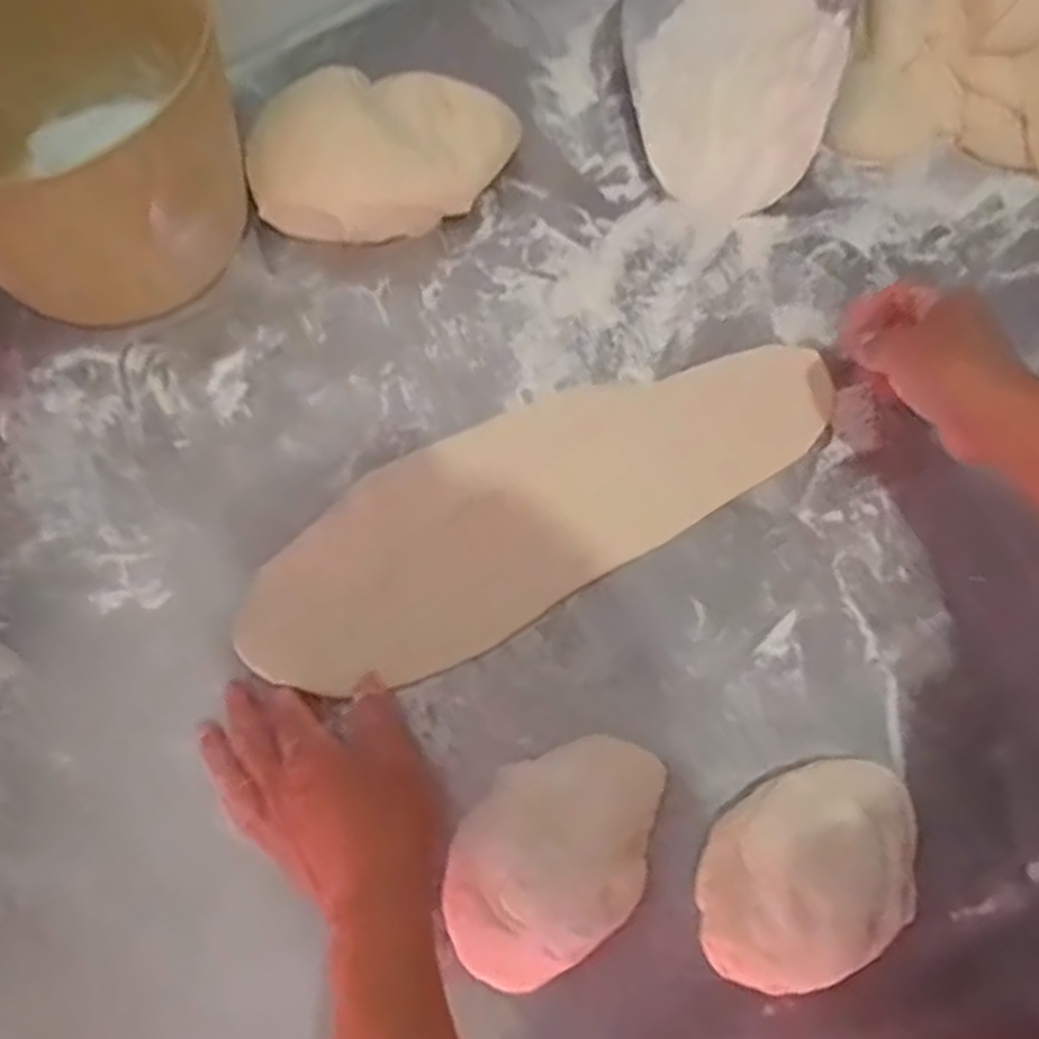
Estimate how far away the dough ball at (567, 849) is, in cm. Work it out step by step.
Edges: (552, 749), (552, 980)
True size ≈ 11.7 cm
Apparent size = 980 - 749 = 231 px
Focal length ≈ 890 px
Depth = focal length × true size / apparent size = 890 × 11.7 / 231 = 45.1 cm
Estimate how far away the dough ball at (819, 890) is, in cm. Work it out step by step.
Edges: (804, 763), (804, 994)
True size ≈ 11.5 cm
Apparent size = 994 - 763 = 231 px
Depth = focal length × true size / apparent size = 890 × 11.5 / 231 = 44.3 cm
